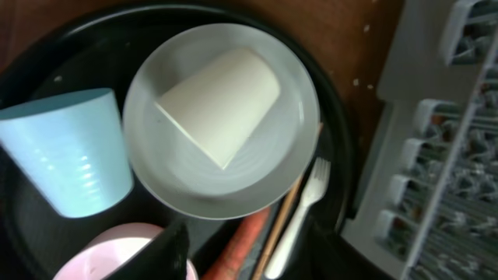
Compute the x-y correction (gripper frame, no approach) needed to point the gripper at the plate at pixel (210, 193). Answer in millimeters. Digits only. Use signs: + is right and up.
-41, -94

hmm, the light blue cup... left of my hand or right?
left

